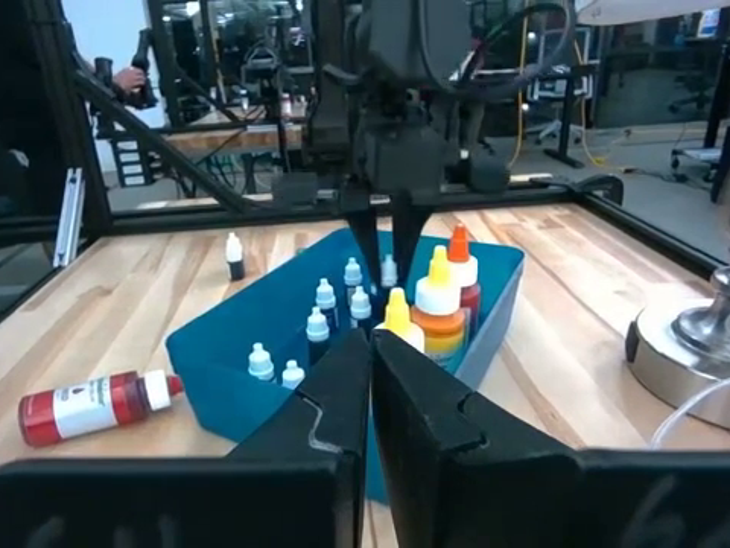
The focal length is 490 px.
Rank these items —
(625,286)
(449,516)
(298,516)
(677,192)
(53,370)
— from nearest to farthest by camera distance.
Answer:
(298,516), (449,516), (53,370), (625,286), (677,192)

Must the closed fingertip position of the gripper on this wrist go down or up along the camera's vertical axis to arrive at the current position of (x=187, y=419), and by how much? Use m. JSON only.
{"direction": "down", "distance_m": 0.086}

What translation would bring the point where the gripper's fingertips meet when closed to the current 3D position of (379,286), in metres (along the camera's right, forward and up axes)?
(0.008, 0.315, 0.007)

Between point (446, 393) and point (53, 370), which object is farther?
point (53, 370)

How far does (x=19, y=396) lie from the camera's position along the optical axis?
0.377 m

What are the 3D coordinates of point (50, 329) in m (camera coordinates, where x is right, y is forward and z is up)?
(-0.312, 0.475, -0.055)

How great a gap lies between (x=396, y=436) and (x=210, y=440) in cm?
28.0

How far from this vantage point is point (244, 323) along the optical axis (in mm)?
383

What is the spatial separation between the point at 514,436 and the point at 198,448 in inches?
11.84

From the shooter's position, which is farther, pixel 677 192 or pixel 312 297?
pixel 677 192

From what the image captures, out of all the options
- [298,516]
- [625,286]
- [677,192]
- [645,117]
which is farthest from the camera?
[645,117]

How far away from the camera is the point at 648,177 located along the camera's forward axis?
3685mm

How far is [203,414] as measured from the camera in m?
0.330

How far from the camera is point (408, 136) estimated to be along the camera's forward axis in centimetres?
33.2

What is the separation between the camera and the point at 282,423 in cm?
6.6

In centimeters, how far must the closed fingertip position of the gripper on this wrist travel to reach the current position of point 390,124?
27.1

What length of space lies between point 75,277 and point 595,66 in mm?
4022

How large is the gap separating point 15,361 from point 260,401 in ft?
0.940

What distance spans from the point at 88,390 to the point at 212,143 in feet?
4.656

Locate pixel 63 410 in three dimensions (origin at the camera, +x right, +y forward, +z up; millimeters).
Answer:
(-200, 317, -90)

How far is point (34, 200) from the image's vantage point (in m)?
0.770

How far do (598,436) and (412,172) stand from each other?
20.6 cm

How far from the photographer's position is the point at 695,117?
4.350 metres

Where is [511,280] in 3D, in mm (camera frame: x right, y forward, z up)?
(107, 374, -5)

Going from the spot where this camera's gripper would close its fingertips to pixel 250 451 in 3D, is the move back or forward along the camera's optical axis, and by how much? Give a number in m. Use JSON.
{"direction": "back", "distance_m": 0.052}

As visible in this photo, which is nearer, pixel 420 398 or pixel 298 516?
pixel 298 516

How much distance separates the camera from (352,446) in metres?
0.061
